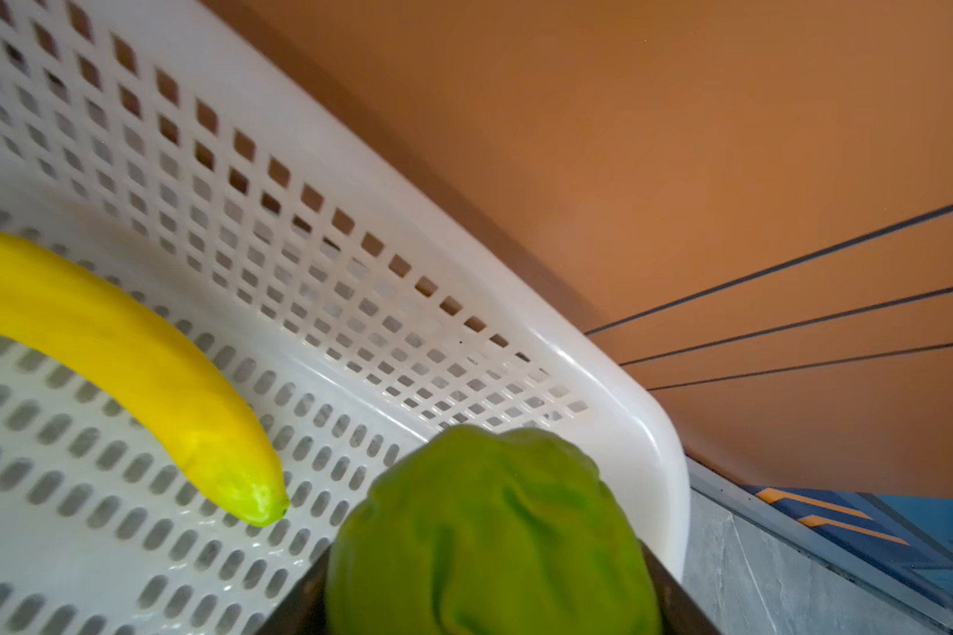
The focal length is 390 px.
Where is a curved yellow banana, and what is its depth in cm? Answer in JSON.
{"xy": [159, 374], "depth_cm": 13.1}
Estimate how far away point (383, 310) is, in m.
0.145
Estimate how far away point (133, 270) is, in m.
0.159
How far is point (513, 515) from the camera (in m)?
0.067
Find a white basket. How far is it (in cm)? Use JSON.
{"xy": [136, 147], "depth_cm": 12.3}
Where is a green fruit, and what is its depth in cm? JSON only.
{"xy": [492, 589], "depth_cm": 6.1}
